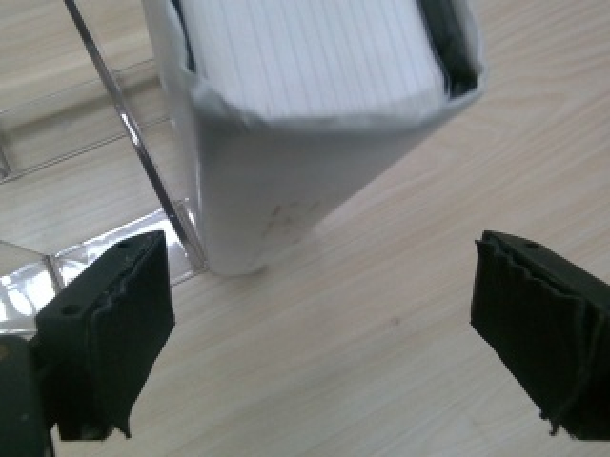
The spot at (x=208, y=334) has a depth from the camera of 24.8 cm.
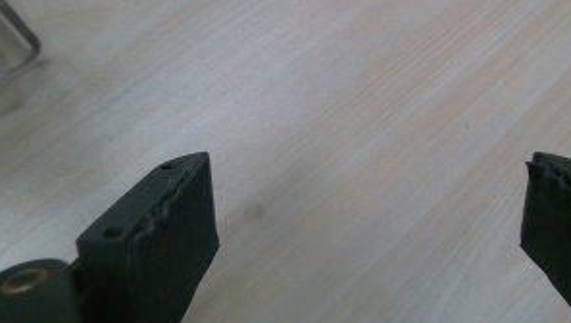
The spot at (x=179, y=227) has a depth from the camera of 8.1 cm.
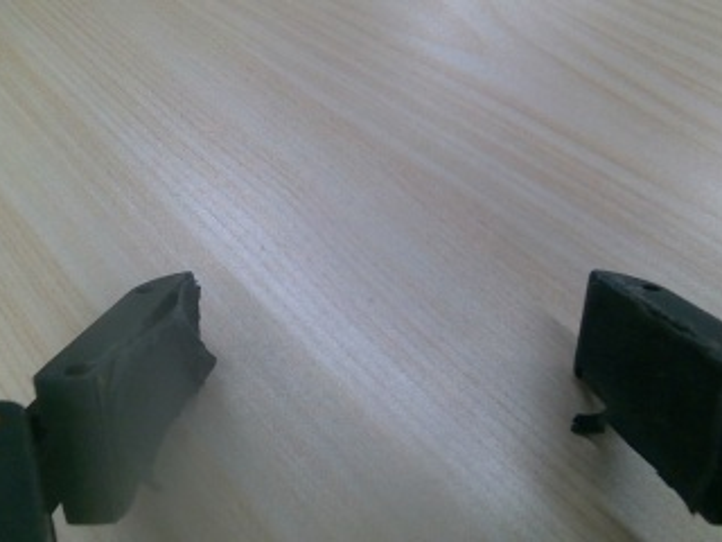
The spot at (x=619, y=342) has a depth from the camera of 8.1 cm.
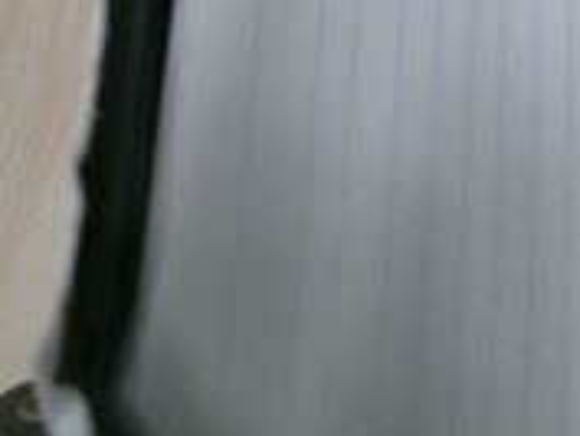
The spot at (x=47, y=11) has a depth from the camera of 28.5 cm.
